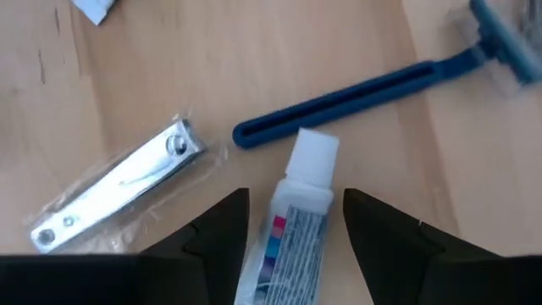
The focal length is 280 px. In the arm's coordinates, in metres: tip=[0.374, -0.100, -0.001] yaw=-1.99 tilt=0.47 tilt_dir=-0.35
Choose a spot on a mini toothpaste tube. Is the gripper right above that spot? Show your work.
Mini toothpaste tube: pixel (296, 224)
Where the gripper would land: (298, 202)
Gap right in the image: about -0.001 m
Gap up in the image: about -0.007 m
Image right, in the arm's axes = (cos(yaw), sin(yaw)) = (cos(-1.99), sin(-1.99)) = (-0.407, -0.913)
Image up, in the arm's axes = (-sin(yaw), cos(yaw)) = (0.913, -0.407)
Move = gap right * image right + gap up * image up = -0.001 * (-0.407, -0.913) + (-0.007) * (0.913, -0.407) = (-0.006, 0.004) m
Target = tip + move = (0.374, -0.100) + (-0.006, 0.004) = (0.368, -0.096) m
Length of the move = sqrt((-0.006)^2 + 0.004^2) = 0.007 m
Lined up (within 0.02 m)? 0.007 < 0.02, so yes
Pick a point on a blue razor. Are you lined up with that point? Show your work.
Blue razor: pixel (381, 85)
Where the gripper would land: (298, 202)
Gap right in the image: about 0.033 m
Gap up in the image: about 0.046 m
Image right, in the arm's axes = (cos(yaw), sin(yaw)) = (cos(-1.99), sin(-1.99)) = (-0.407, -0.913)
Image up, in the arm's axes = (-sin(yaw), cos(yaw)) = (0.913, -0.407)
Move = gap right * image right + gap up * image up = 0.033 * (-0.407, -0.913) + 0.046 * (0.913, -0.407) = (0.029, -0.049) m
Target = tip + move = (0.374, -0.100) + (0.029, -0.049) = (0.403, -0.149) m
Length of the move = sqrt(0.029^2 + (-0.049)^2) = 0.057 m
Lined up (within 0.02 m)? 0.057 >= 0.02, so no
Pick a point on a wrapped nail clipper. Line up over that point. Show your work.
Wrapped nail clipper: pixel (118, 196)
Where the gripper would land: (298, 202)
Gap right in the image: about -0.069 m
Gap up in the image: about 0.002 m
Image right, in the arm's axes = (cos(yaw), sin(yaw)) = (cos(-1.99), sin(-1.99)) = (-0.407, -0.913)
Image up, in the arm's axes = (-sin(yaw), cos(yaw)) = (0.913, -0.407)
Move = gap right * image right + gap up * image up = -0.069 * (-0.407, -0.913) + 0.002 * (0.913, -0.407) = (0.030, 0.062) m
Target = tip + move = (0.374, -0.100) + (0.030, 0.062) = (0.404, -0.038) m
Length of the move = sqrt(0.030^2 + 0.062^2) = 0.069 m
Lined up to begin with (within 0.02 m)? 0.069 >= 0.02, so no
